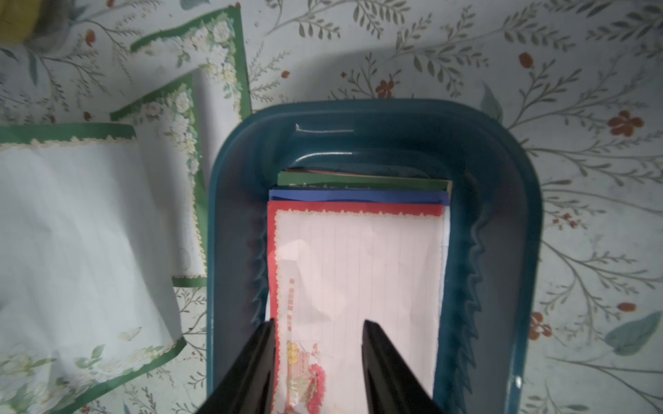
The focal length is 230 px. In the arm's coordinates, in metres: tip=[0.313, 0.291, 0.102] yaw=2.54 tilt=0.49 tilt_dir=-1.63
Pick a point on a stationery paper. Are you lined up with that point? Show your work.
Stationery paper: pixel (356, 272)
Spot straight below the gripper: (350, 272)
Error right in the image ≈ 0.004 m
Error up in the image ≈ 0.001 m
Image right, in the arm's axes = (cos(yaw), sin(yaw)) = (cos(2.54), sin(2.54)) = (-0.824, 0.566)
Image up, in the arm's axes = (-sin(yaw), cos(yaw)) = (-0.566, -0.824)
Move = error right × image right + error up × image up = 0.004 × (-0.824, 0.566) + 0.001 × (-0.566, -0.824) = (-0.004, 0.001) m
Target = tip + move = (0.313, 0.291) + (-0.004, 0.001) = (0.309, 0.292) m
Length of the move = √((-0.004)² + 0.001²) = 0.004 m
Lined up (within 0.02 m)? 0.004 < 0.02, so yes
